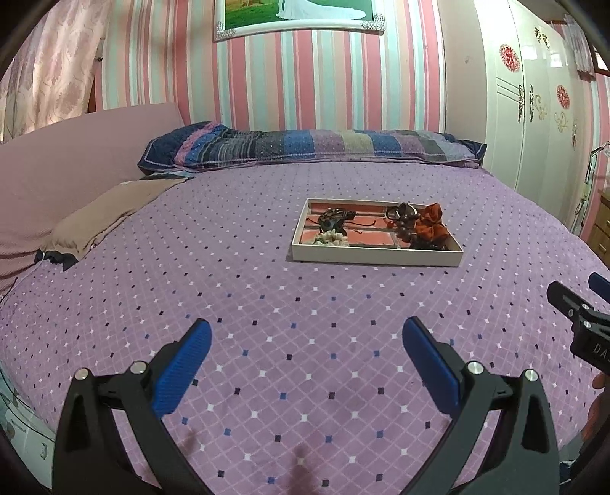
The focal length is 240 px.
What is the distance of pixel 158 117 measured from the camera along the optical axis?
1320mm

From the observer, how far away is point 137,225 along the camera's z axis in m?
0.642

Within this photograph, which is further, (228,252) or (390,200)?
(390,200)

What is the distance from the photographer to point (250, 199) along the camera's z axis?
2.475 ft

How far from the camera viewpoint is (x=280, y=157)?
1.198 meters

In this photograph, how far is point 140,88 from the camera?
44.08 inches

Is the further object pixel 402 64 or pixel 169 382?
pixel 402 64

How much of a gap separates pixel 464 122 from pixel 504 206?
1.110m

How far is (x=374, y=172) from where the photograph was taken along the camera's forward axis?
1002mm

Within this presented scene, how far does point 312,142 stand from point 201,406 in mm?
1270

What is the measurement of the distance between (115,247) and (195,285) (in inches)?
15.44

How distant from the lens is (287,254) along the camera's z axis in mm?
459

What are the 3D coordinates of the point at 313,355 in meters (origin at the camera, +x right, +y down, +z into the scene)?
(0.010, 0.128, 0.266)

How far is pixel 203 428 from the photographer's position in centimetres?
18.0

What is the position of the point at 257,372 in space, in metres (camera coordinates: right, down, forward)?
(-0.056, 0.144, 0.244)

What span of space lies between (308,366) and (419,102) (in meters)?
2.090

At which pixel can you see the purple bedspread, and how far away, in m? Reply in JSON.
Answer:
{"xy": [267, 305], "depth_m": 0.339}

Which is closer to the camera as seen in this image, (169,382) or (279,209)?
(169,382)
